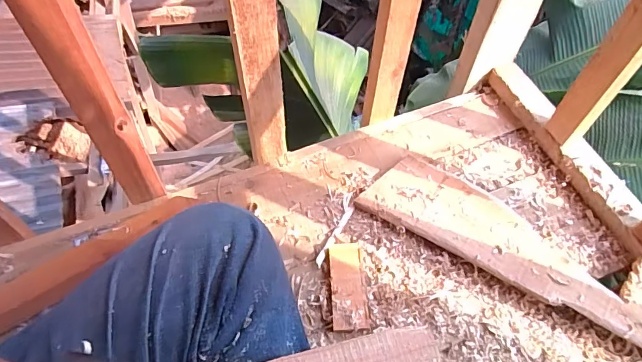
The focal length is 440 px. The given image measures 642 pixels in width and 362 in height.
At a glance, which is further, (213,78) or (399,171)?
(213,78)

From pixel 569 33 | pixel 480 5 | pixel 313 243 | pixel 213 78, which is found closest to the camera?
pixel 313 243

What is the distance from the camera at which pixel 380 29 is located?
612mm

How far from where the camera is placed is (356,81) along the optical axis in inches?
53.88

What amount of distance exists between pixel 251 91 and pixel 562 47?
1.428 meters

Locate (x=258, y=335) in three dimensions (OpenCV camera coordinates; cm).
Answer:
(-5.4, 13.2, 37.4)

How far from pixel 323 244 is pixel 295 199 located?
0.090 metres

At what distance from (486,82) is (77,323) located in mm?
751

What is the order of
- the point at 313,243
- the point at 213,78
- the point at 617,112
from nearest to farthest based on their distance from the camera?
the point at 313,243
the point at 213,78
the point at 617,112

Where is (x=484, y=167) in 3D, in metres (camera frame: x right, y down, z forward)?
(0.268, -0.022, 0.715)

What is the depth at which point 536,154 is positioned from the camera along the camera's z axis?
2.367 ft

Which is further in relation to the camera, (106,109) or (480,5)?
(480,5)

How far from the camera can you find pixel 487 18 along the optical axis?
2.308 feet

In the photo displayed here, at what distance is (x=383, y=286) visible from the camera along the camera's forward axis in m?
0.603

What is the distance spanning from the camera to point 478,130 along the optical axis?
755 millimetres

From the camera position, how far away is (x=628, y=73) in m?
0.569

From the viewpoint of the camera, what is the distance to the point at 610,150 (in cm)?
132.6

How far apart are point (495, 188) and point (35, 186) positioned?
1.669 meters

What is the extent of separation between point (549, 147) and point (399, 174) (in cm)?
25.0

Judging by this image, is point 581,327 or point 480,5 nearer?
point 581,327

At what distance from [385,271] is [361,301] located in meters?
0.060

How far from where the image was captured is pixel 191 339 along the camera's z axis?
35.2cm

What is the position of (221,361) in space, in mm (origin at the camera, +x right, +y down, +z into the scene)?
(-82, 148, 358)
